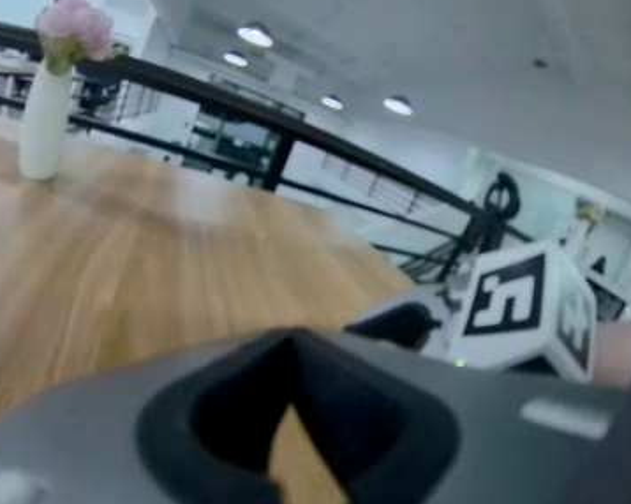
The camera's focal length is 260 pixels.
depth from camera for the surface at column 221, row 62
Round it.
Roughly 504 cm from the viewpoint.

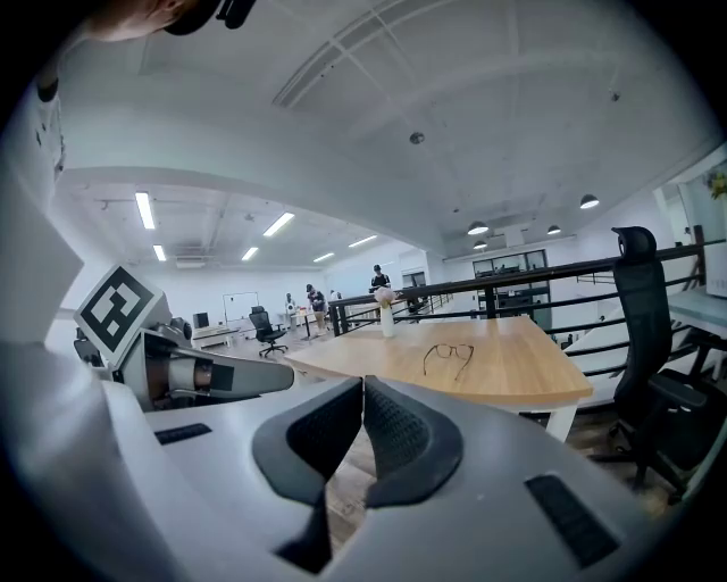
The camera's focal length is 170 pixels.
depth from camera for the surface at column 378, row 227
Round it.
Roughly 297 cm from the viewpoint.

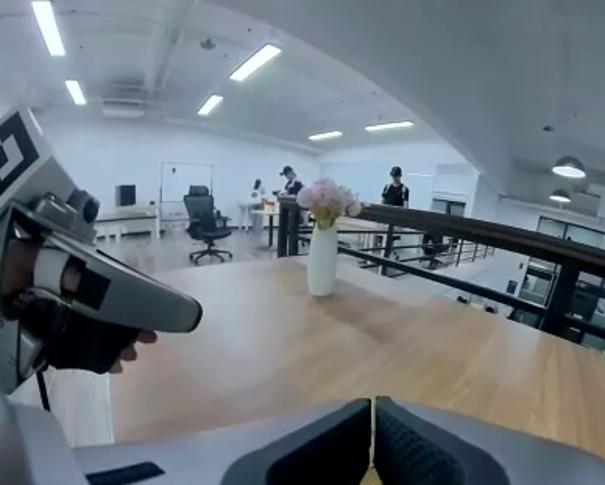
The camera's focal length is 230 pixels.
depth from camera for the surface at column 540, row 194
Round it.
Roughly 372 cm from the viewpoint.

